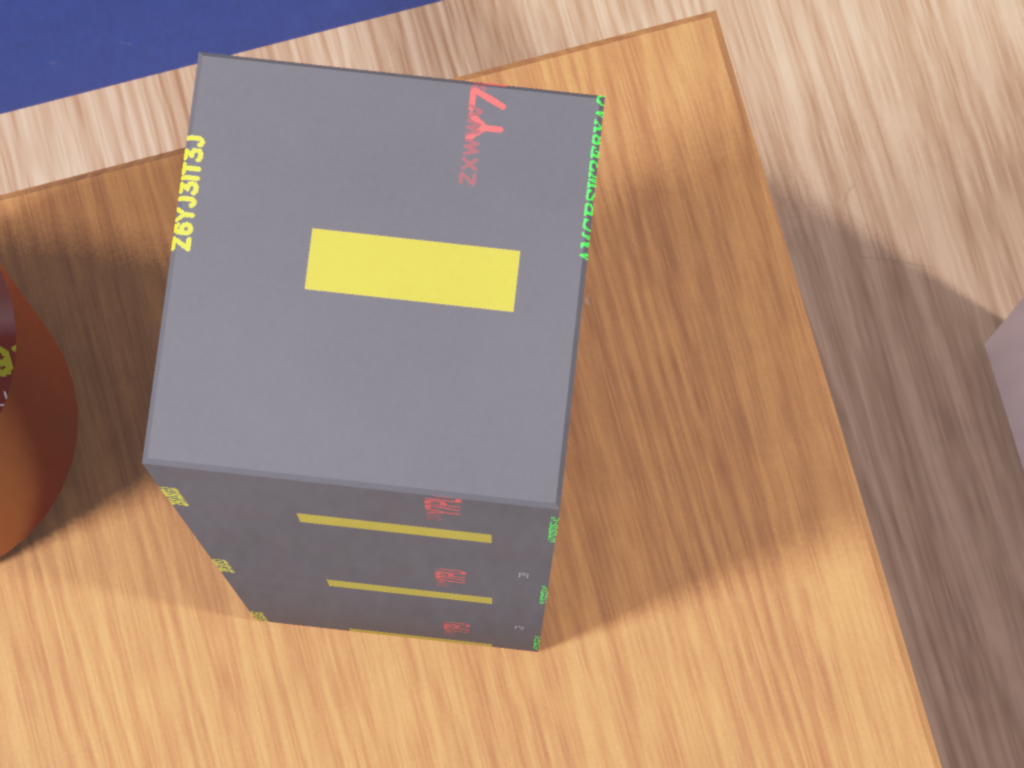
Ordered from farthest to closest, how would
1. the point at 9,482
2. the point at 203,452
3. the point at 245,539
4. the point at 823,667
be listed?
1. the point at 823,667
2. the point at 9,482
3. the point at 245,539
4. the point at 203,452

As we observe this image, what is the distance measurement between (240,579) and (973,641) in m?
0.794

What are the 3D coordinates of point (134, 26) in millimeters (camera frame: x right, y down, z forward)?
(-171, -162, 1297)

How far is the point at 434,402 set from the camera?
17.37 inches

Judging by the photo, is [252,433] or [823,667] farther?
[823,667]

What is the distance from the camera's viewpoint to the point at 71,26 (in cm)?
127.5

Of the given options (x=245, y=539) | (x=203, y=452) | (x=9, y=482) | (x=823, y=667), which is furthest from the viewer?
(x=823, y=667)

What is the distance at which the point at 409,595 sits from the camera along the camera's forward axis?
571mm

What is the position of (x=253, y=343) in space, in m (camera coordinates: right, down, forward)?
(-0.040, -0.006, 0.443)

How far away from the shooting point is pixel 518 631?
613 millimetres

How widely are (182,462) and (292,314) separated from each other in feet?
0.094

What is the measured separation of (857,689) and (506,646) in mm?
81

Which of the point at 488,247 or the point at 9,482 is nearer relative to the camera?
the point at 488,247

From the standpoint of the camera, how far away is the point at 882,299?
4.431 feet

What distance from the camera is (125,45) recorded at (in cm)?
131.8

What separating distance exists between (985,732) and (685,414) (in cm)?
69.0

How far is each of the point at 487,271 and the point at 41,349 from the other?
18.8 centimetres

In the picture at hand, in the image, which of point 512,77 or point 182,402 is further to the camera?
point 512,77

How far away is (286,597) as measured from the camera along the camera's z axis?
0.599m

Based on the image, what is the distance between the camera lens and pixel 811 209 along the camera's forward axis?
1.359m

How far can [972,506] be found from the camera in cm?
133.2

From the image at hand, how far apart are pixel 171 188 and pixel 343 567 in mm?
163

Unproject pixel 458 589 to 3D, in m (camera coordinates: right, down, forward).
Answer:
(-0.010, 0.040, 0.552)
